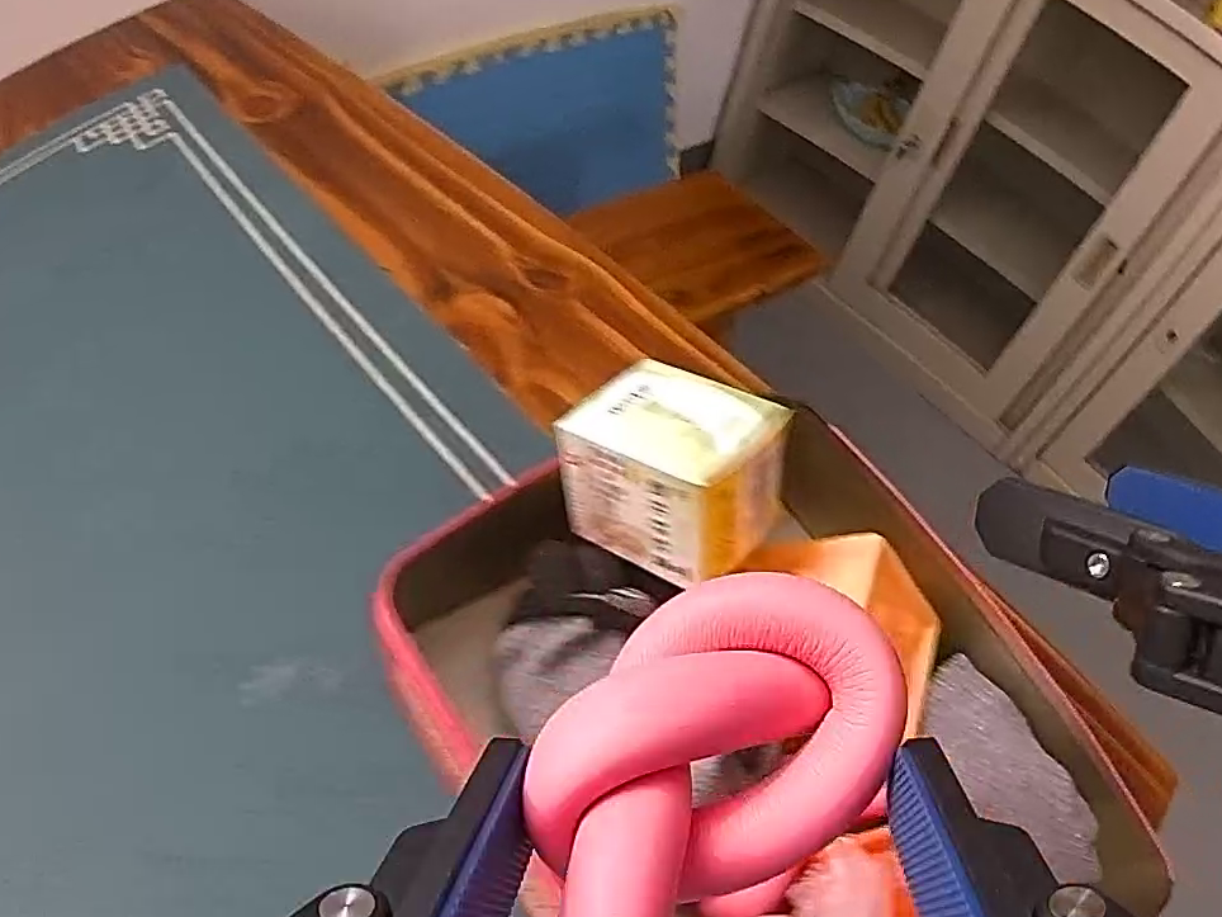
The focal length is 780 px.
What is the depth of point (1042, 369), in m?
1.304
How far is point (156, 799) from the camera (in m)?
0.209
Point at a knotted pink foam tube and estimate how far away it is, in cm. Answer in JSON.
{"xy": [753, 657], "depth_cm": 12.1}
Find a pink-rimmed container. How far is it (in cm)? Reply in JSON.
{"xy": [444, 595], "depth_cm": 25.1}
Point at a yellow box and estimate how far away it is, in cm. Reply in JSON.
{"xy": [669, 457], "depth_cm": 20.7}
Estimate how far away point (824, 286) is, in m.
1.507
